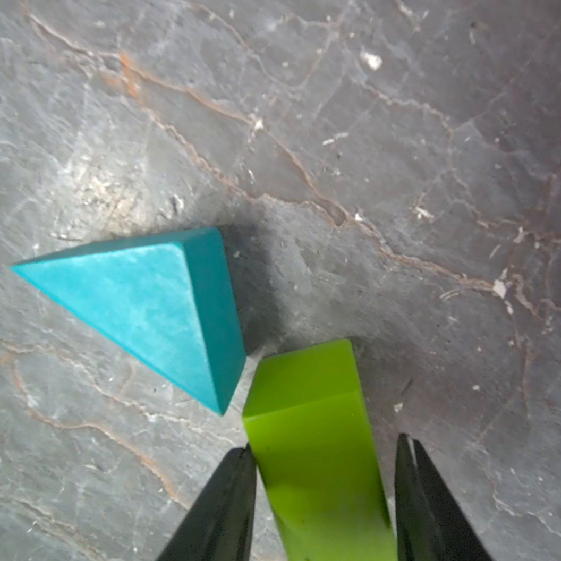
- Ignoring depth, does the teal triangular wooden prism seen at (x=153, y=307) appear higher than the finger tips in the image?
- yes
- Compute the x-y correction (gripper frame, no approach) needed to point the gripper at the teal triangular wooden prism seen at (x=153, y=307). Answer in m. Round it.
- left 0.04m, then up 0.05m
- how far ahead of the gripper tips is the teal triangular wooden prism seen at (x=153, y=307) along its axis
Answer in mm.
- 7mm
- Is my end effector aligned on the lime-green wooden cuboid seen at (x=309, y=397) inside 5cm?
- yes
